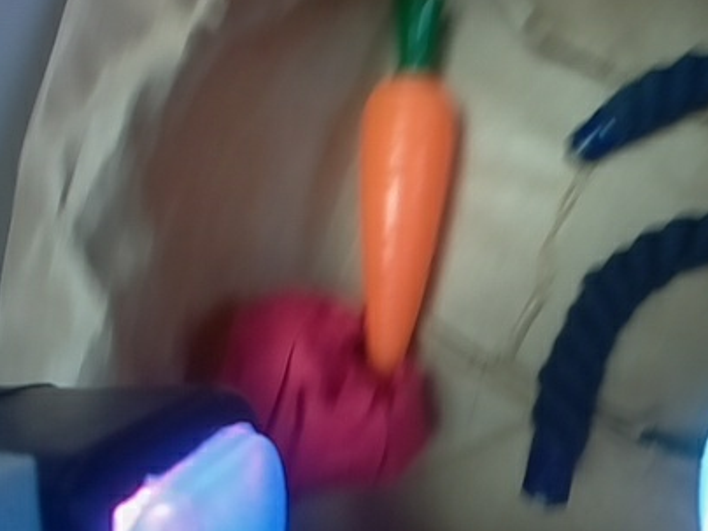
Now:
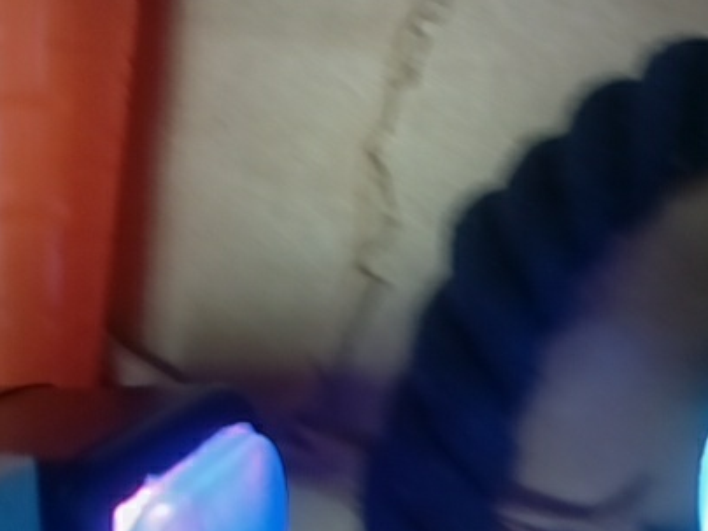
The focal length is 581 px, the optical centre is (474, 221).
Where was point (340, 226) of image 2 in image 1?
[528, 277]
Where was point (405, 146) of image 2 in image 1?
[562, 244]
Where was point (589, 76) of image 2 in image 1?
[648, 223]
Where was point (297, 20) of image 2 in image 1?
[518, 180]
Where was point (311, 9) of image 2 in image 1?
[525, 176]
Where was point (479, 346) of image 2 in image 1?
[594, 332]
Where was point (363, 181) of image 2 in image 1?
[541, 257]
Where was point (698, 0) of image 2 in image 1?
[702, 195]
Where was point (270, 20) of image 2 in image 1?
[506, 178]
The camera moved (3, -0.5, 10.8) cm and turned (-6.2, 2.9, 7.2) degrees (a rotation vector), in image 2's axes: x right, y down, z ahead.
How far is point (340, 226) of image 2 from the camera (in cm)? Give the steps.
Match in image 1: (528, 277)
Lens distortion: small
Corrected for the turn = (528, 277) rotated by (6.2, -2.9, -7.2) degrees = (501, 209)
Parallax in x = 501 − 340 = 161 px
Pixels from centre = 501 − 474 = 27 px
Depth = (focal length × move right − pixels from centre × move ahead) / parallax = (581 × 3 − 27 × 10.8) / 161 = (1743 − 291.6) / 161 = 1451.4 / 161 = 9.0 cm
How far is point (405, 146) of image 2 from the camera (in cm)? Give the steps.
Match in image 1: (562, 244)
Lens distortion: small
Corrected for the turn = (562, 244) rotated by (6.2, -2.9, -7.2) degrees = (531, 172)
Parallax in x = 531 − 405 = 126 px
Pixels from centre = 531 − 474 = 57 px
Depth = (focal length × move right − pixels from centre × move ahead) / parallax = (581 × 3 − 57 × 10.8) / 126 = (1743 − 615.6) / 126 = 1127.4 / 126 = 8.9 cm
